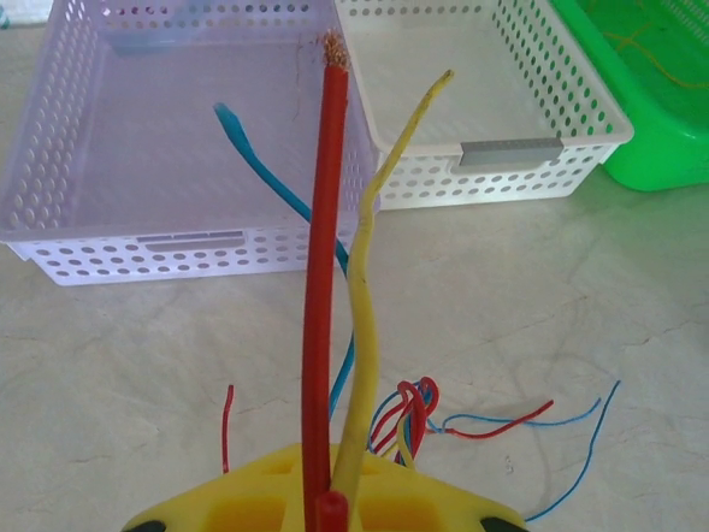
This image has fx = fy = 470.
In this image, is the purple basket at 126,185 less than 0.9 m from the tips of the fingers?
yes
